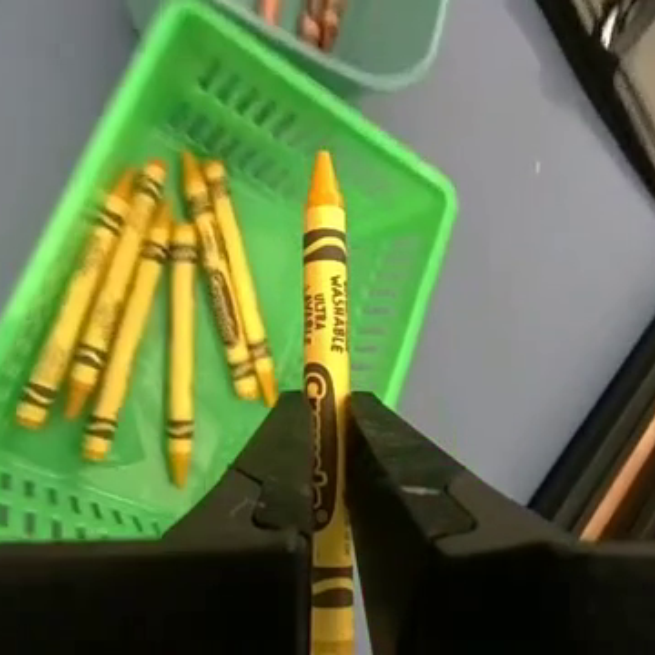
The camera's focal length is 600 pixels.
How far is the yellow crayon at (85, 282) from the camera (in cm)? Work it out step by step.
Actual size ≈ 8.9 cm
Edge pixels: (25, 427), (132, 173)
Size in the image = √((132 − 25)² + (427 − 173)²) = 276 px
Depth = focal length × actual size / size in the image = 600 × 8.9 / 276 = 19.3 cm
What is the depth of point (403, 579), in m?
0.071
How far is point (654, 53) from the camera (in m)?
0.374
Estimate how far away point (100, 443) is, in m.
0.189
